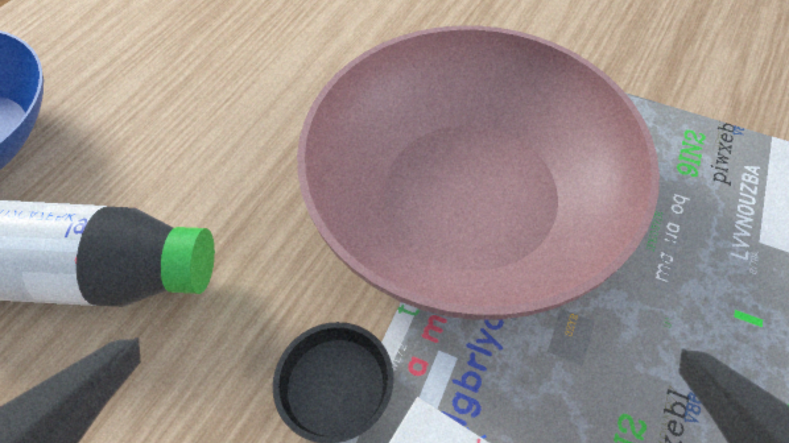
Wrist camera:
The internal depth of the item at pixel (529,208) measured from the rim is 4 centimeters.
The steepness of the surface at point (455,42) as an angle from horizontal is 74°.
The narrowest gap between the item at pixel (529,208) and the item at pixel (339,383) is 2 centimeters.
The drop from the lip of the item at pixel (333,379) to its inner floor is 1 centimeter.
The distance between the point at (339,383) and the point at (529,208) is 13 centimeters.
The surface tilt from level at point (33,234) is 7°.
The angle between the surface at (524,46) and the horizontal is 78°.
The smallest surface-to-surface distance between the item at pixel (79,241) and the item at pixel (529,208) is 5 centimeters.
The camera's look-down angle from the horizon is 59°.
